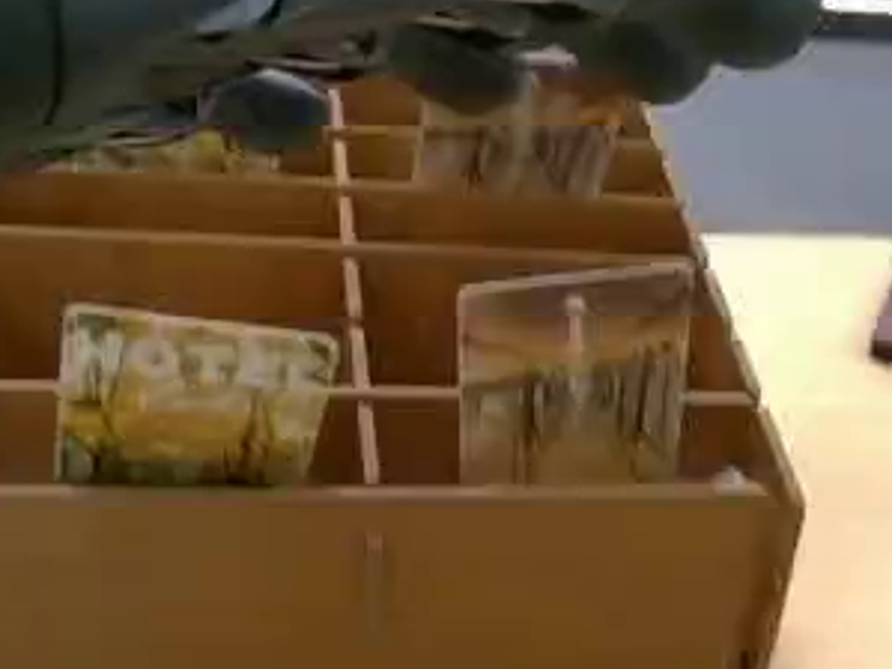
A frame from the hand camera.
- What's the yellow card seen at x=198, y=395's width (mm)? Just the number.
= 57
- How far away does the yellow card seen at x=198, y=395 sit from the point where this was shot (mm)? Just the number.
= 275
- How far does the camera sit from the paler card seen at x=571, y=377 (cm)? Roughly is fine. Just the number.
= 31
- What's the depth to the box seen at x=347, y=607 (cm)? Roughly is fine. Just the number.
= 30
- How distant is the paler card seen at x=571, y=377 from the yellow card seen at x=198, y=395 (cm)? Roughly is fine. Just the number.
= 9
